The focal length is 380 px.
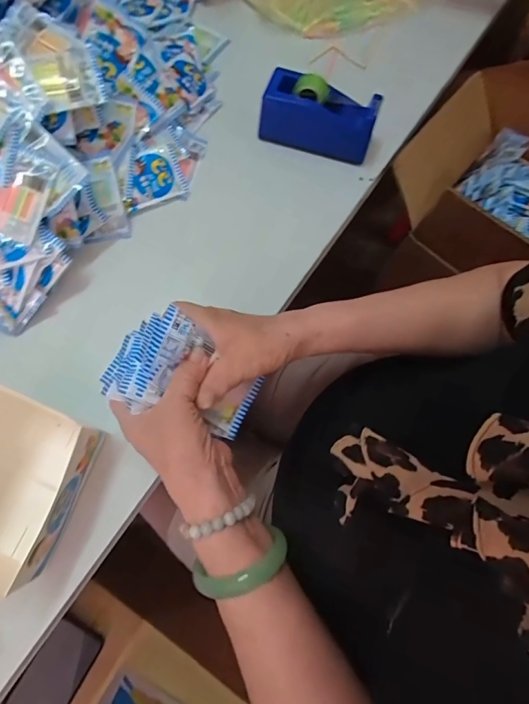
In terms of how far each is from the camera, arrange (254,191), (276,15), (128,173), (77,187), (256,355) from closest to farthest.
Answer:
1. (256,355)
2. (77,187)
3. (128,173)
4. (254,191)
5. (276,15)

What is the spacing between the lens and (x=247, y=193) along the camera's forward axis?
509 mm

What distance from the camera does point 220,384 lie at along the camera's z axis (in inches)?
12.56

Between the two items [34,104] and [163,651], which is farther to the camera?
[163,651]

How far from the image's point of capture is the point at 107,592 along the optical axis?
56.1 cm

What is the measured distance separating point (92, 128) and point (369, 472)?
0.47 m

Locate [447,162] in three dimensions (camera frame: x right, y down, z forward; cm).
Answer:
(30.2, -32.6, 68.7)

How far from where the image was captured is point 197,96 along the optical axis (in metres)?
0.52

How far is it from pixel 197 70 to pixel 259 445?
0.55m

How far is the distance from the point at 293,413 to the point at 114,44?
20.72 inches

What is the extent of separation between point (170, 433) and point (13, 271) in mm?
263

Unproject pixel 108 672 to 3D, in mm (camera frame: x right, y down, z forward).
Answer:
(-221, 441, 529)

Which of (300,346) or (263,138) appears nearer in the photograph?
(300,346)

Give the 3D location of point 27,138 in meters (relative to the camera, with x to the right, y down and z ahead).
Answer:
(-0.253, -0.228, 0.364)

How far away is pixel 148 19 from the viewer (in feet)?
1.85

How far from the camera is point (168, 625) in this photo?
22.41 inches

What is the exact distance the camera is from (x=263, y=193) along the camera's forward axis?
51.1cm

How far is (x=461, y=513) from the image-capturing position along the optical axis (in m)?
0.24

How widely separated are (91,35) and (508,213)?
61.4cm

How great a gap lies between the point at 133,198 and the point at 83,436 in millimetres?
304

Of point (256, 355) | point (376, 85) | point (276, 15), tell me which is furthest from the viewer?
point (376, 85)

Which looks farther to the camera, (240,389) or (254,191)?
(254,191)

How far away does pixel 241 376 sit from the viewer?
325 mm
